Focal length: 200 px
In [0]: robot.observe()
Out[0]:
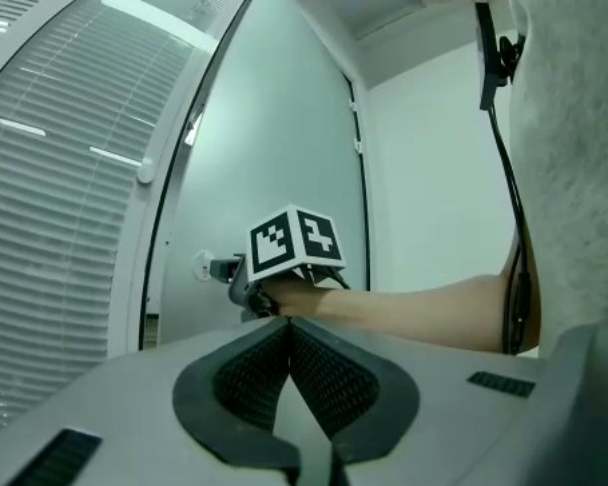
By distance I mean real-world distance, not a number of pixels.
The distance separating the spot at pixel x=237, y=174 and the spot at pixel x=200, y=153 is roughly 10.4 cm.
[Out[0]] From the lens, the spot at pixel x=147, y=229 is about 30.6 cm away.
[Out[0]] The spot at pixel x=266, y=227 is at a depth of 21.1 cm.
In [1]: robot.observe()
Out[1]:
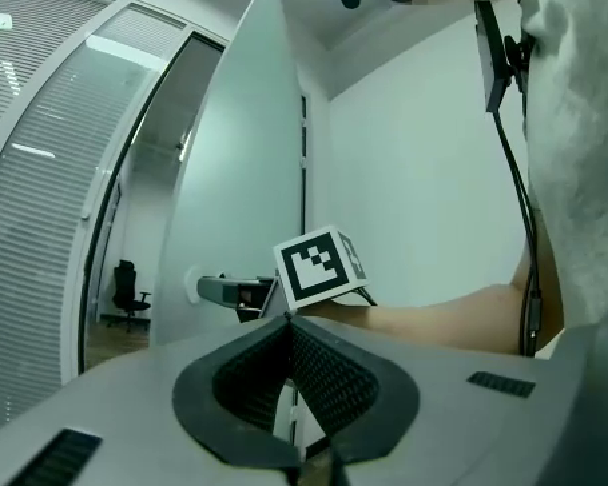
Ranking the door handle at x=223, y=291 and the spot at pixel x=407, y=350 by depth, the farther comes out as the door handle at x=223, y=291.
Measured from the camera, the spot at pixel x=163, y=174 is 330.7 cm away.
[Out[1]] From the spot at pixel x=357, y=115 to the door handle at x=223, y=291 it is 142.6 cm.
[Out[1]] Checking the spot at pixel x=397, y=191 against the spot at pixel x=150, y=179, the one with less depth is the spot at pixel x=397, y=191.
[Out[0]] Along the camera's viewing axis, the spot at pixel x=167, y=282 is 34.5 cm out.
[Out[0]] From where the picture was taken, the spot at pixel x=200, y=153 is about 40.1 cm away.
